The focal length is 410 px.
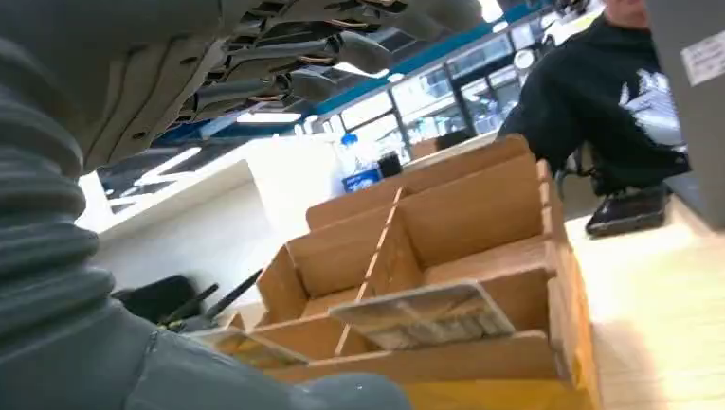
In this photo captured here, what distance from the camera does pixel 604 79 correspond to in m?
0.665

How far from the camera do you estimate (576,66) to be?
683mm

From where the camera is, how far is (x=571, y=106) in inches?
27.53

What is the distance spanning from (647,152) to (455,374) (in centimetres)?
67.5

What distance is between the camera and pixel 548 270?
162mm

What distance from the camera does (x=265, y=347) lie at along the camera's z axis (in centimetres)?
17.5

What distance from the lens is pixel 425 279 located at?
0.272 meters

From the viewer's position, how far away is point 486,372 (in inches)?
5.78

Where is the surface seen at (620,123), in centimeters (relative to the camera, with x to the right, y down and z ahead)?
(42.1, -13.3, 65.7)

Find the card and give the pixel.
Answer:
(421, 312)

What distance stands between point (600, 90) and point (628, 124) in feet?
0.237

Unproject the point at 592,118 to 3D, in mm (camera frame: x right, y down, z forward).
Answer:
(392, -147, 687)

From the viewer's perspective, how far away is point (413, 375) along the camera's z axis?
159 mm
